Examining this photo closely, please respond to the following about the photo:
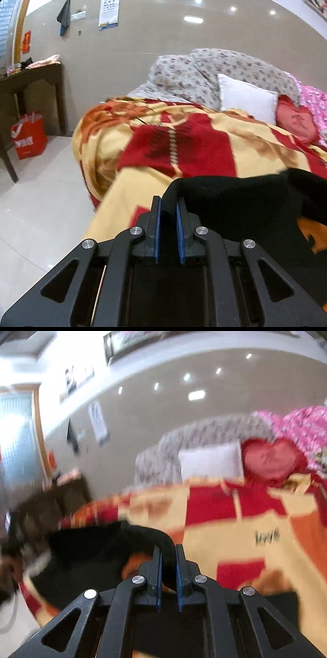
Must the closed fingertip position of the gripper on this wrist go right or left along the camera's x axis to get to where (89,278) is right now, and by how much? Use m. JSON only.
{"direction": "left", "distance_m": 0.035}

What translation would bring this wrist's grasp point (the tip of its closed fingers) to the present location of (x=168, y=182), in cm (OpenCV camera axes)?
(0.5, -0.3, 14.3)

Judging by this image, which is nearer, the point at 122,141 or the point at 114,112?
the point at 122,141

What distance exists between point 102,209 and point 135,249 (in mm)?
173

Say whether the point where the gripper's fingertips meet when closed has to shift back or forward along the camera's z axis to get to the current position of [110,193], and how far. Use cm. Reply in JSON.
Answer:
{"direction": "forward", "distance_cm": 11.5}

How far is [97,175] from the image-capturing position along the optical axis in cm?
40.5

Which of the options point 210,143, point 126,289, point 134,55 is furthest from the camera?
point 134,55

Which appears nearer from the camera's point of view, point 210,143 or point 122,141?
point 210,143

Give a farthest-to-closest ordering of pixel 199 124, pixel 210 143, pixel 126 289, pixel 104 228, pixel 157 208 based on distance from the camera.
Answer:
pixel 199 124, pixel 210 143, pixel 104 228, pixel 157 208, pixel 126 289

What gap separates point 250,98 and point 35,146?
67.93 inches

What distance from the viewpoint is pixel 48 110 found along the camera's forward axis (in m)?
1.25

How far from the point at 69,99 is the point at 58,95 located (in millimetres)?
139

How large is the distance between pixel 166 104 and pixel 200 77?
1.316ft

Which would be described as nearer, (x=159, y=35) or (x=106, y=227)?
(x=106, y=227)

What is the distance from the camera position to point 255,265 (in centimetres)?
4.7

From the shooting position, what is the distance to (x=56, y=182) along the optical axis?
0.92m

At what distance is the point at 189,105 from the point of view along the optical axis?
62.7 cm

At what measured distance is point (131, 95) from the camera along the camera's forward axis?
84.4 cm

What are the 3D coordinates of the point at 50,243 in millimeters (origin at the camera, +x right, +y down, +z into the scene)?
(-608, 424, 585)

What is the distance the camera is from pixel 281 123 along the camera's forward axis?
74.5 centimetres

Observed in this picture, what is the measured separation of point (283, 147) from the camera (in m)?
0.31

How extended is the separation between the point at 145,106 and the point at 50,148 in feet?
4.09

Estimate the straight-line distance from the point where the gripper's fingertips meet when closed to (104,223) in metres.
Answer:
0.12

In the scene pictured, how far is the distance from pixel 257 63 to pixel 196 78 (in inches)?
18.38

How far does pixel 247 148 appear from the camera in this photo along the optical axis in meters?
0.31

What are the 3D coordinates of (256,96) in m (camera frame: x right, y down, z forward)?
(0.540, -0.398, 0.727)

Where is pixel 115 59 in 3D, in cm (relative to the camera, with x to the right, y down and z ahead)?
(-41.1, -87.6, 105.6)
